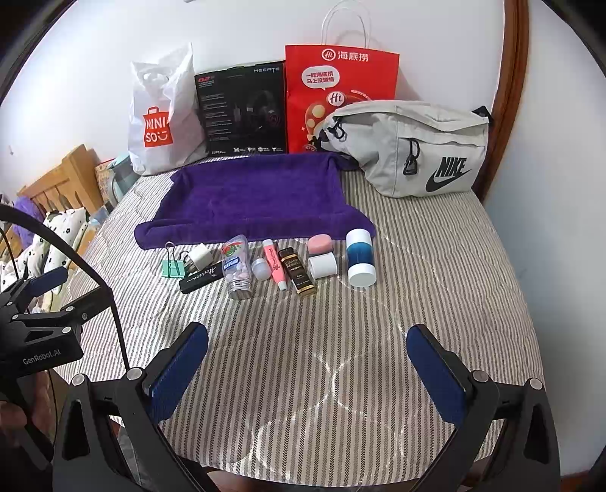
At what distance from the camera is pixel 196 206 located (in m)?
0.406

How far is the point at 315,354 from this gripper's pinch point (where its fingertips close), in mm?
137

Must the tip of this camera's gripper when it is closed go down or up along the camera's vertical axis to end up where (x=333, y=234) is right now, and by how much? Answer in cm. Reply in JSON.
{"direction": "up", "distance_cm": 7.2}

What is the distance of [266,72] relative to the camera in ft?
1.205

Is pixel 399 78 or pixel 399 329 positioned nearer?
pixel 399 329

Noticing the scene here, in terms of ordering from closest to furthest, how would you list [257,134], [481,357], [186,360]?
[186,360]
[481,357]
[257,134]

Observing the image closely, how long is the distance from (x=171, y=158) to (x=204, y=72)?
0.230 meters

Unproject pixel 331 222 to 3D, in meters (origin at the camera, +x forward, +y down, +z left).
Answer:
(0.334, -0.051, -0.034)

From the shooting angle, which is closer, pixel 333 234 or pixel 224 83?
pixel 333 234

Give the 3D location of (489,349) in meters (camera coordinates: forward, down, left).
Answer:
(0.231, 0.128, -0.252)

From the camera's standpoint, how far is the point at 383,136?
34.2cm

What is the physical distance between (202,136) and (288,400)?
59.4cm

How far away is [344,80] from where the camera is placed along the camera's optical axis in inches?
14.15

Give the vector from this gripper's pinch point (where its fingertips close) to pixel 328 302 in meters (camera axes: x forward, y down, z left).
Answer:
(0.159, 0.020, -0.024)

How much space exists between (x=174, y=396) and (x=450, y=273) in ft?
1.204

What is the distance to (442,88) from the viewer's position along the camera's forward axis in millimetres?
409

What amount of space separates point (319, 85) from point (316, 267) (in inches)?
14.37

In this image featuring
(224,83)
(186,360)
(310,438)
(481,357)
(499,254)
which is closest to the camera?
(186,360)

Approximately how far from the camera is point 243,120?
45.9 cm

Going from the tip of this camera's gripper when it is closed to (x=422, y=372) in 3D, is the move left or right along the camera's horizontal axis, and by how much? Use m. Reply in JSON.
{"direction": "right", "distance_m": 0.051}

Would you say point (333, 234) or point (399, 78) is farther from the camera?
point (399, 78)

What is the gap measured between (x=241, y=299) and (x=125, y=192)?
59.0cm

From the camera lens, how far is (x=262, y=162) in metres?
0.459

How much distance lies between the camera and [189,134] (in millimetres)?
460

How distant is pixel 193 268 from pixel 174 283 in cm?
3.8

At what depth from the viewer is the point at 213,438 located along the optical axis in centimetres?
18.0

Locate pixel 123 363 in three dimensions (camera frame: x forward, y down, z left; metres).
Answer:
(0.220, 0.144, 0.252)
